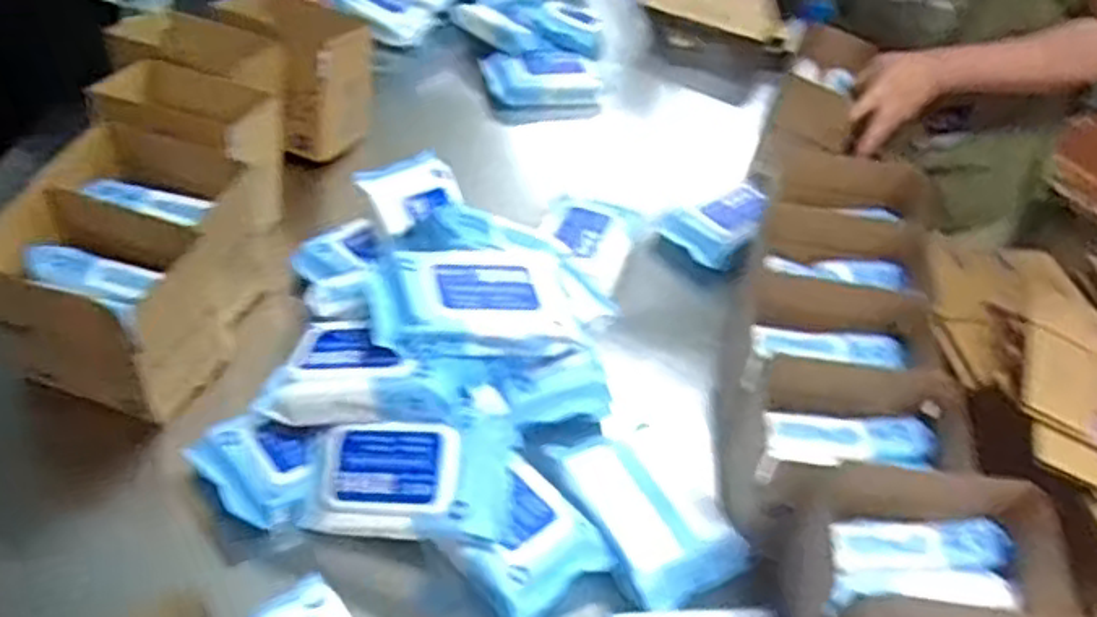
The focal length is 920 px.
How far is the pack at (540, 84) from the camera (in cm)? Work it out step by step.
Opposite edges: (483, 82), (601, 77)
Physical size ≈ 17.8 cm
Size in the image = sqrt((601 - 483)^2 + (82 - 77)^2) = 118 px
Depth = focal length * physical size / size in the image = 920 * 17.8 / 118 = 138.8 cm
